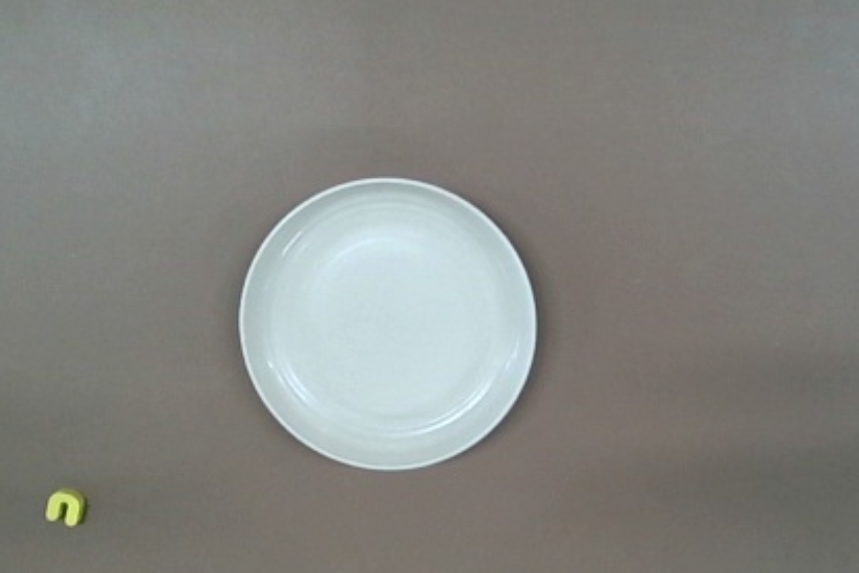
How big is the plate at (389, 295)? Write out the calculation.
True span ≈ 19.7 cm
Opposite edges: (239, 323), (534, 323)
Span in pixels = 534 − 239 = 295 px
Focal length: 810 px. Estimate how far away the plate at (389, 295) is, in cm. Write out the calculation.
Depth = focal length × true span / span in pixels = 810 × 19.7 / 295 = 54.1 cm
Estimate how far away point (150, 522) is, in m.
0.59
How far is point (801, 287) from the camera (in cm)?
55.3
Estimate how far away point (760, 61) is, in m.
0.53
